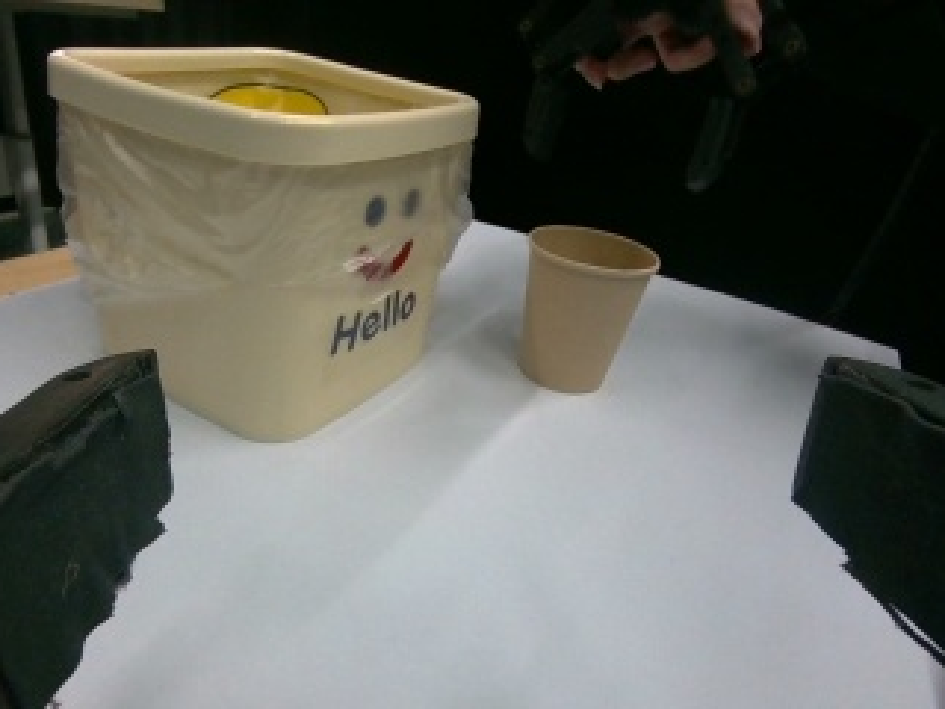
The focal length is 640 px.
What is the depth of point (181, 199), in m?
0.26
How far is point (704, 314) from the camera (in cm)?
51.8
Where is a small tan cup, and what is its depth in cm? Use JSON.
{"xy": [589, 273], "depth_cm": 33.3}
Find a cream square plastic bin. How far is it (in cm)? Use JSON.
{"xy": [264, 169], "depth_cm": 23.7}
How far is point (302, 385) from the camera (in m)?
0.29
